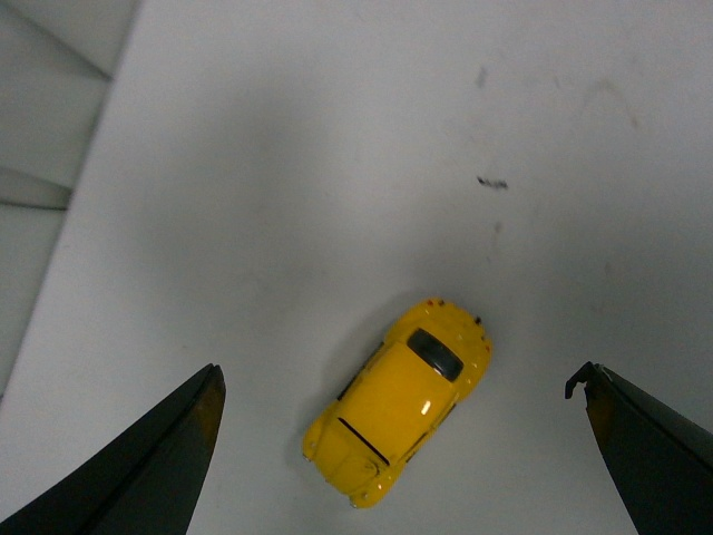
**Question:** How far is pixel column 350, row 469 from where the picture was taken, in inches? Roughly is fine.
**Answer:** 7

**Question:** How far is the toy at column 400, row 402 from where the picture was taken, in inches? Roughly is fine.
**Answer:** 7

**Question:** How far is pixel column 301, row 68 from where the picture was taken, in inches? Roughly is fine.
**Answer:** 10

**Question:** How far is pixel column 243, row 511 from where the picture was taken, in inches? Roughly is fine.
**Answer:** 10

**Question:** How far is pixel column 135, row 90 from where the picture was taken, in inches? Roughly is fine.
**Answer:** 11

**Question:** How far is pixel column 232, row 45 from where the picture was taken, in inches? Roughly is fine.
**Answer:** 10

